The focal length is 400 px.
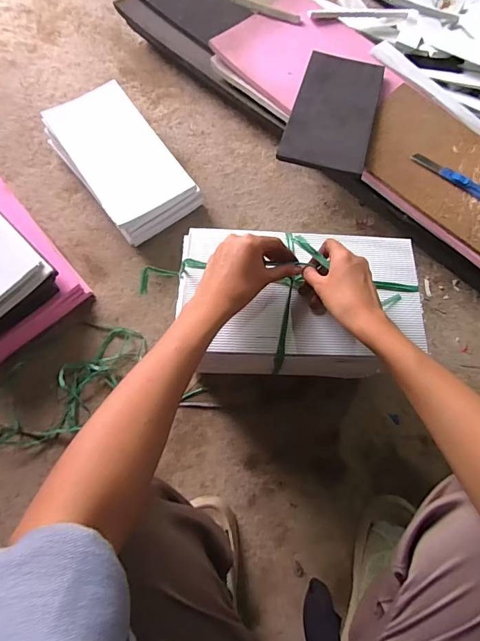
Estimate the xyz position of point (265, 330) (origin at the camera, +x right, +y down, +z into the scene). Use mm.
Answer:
(32, 9, 468)

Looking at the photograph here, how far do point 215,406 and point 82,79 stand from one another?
29.73 inches

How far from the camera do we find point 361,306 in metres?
0.381

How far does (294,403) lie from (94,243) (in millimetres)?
461

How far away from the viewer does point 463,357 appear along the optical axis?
27.62 inches

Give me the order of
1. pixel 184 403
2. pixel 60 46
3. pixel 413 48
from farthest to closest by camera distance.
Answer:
pixel 60 46
pixel 413 48
pixel 184 403

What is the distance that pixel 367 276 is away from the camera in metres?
0.404

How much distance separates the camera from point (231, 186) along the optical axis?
31.04 inches

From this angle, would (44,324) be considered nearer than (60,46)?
Yes

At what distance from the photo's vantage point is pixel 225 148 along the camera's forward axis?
2.663 feet

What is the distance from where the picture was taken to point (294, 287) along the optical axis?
47.6cm

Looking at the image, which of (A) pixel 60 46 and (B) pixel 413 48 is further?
(A) pixel 60 46

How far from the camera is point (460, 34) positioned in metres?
0.735

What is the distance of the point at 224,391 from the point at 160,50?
0.756 m

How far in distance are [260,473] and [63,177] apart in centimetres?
65.8

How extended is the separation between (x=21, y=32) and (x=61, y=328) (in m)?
0.733

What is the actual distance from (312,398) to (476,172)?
0.512m

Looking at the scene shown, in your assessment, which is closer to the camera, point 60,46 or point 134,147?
point 134,147

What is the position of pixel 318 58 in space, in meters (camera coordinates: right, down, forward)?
(0.159, -0.525, 0.750)

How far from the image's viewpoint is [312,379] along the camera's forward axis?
690mm

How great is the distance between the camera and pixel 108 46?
34.95 inches

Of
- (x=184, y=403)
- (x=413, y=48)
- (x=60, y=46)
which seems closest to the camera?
(x=184, y=403)

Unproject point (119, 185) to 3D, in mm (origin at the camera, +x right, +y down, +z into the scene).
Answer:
(-204, -236, 701)
